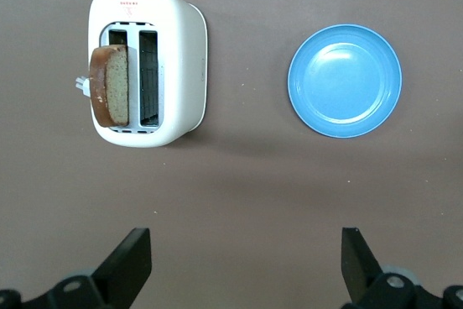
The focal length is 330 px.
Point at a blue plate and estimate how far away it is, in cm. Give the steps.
Pixel: (344, 78)
Edge pixels: (288, 81), (401, 81)
Size in the image = 401 - 288 = 113 px
Actual size ≈ 19.7 cm
Distance from the camera = focal length · actual size / size in the image = 330 · 19.7 / 113 = 57.5 cm
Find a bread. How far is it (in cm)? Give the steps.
Pixel: (109, 78)
Edge pixels: (108, 45), (109, 126)
Size in the image = √((109 - 108)² + (126 - 45)²) = 81 px
Actual size ≈ 9.9 cm
Distance from the camera = focal length · actual size / size in the image = 330 · 9.9 / 81 = 40.3 cm
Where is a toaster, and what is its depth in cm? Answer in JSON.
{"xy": [161, 28], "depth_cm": 42.8}
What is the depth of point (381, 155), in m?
0.60
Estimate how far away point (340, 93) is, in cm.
58.3
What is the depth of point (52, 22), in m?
0.59
